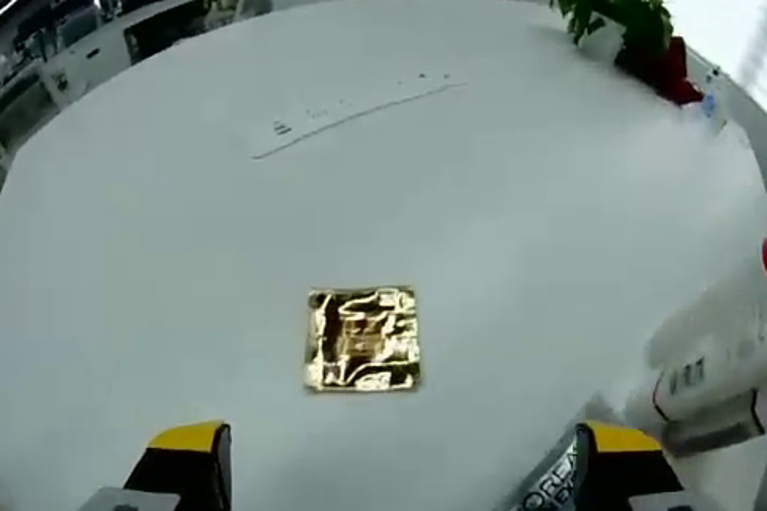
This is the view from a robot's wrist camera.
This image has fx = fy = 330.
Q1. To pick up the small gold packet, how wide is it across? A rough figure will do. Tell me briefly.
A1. About 6 centimeters, judging by the image.

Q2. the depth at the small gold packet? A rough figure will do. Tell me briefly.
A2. I'd estimate 18 centimeters.

